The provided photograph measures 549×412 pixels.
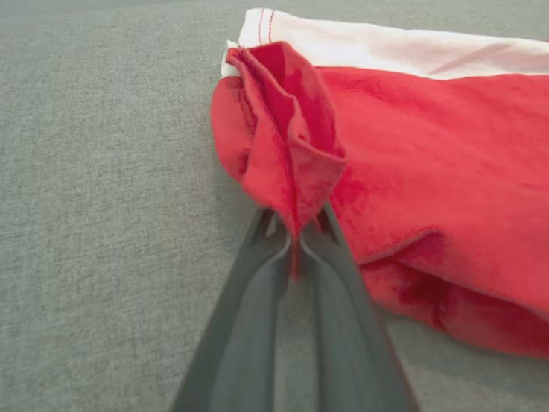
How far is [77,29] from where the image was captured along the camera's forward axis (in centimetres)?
23.9

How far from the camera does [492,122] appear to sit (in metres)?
0.163

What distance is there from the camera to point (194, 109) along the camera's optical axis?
0.598 feet

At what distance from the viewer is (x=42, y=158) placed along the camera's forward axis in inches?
6.29

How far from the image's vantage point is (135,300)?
0.125 m

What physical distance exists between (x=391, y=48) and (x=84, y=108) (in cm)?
16.7

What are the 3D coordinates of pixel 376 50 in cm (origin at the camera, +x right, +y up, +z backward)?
(5.7, 8.6, -19.3)

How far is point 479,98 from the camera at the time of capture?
0.172 metres

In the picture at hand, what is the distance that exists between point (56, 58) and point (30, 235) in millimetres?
132

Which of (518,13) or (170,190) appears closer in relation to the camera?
(170,190)

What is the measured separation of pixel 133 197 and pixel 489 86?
0.176 m

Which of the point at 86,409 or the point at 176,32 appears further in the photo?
the point at 176,32

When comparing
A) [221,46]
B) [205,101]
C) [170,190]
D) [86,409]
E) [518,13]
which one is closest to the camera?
[86,409]

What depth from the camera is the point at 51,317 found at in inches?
4.74

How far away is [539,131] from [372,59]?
0.286 ft

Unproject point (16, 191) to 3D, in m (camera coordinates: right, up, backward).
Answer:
(-0.106, 0.006, -0.149)

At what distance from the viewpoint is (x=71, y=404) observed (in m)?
0.107
